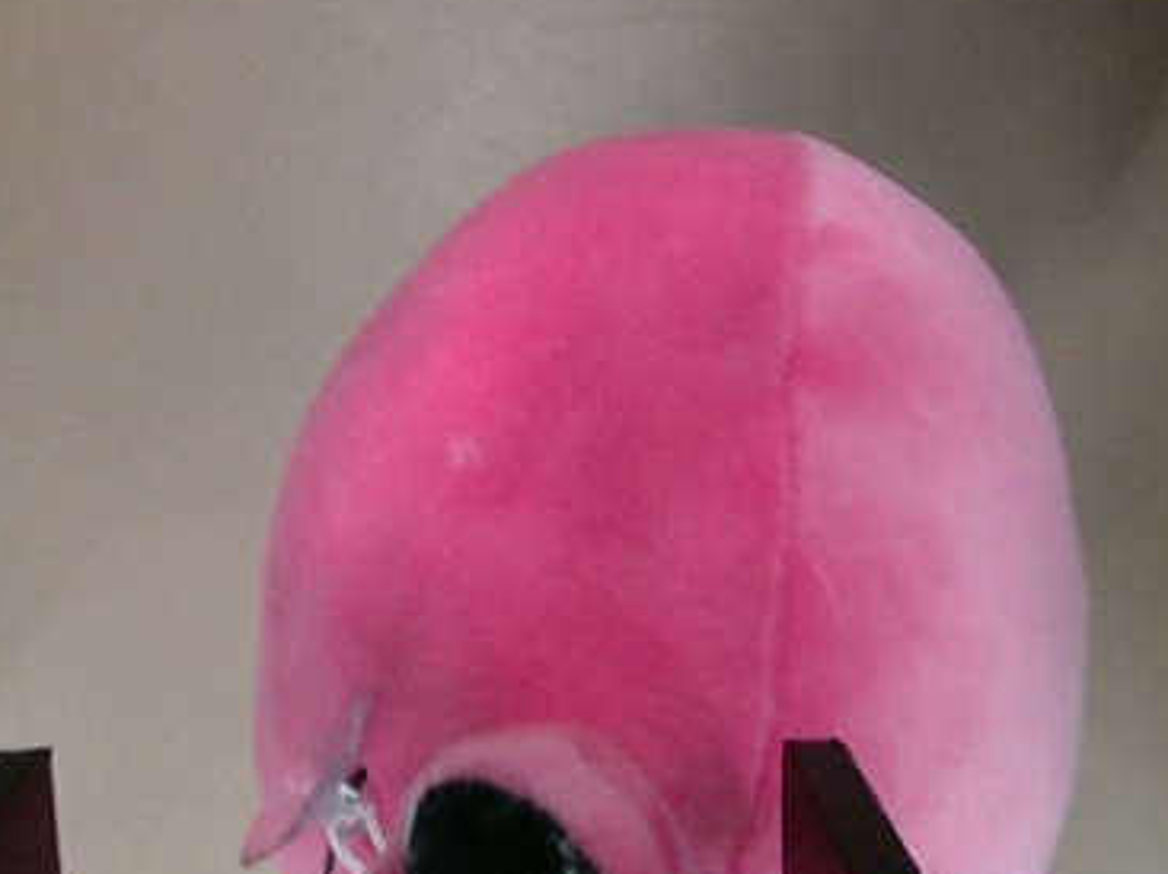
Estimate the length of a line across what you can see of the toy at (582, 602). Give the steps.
Actual size ≈ 12.7 cm
Edge pixels: (266, 602), (1083, 602)
Size in pixels = 1083 - 266 = 817 px
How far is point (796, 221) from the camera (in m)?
0.183
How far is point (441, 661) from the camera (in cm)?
16.7
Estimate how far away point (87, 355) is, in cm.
65.9
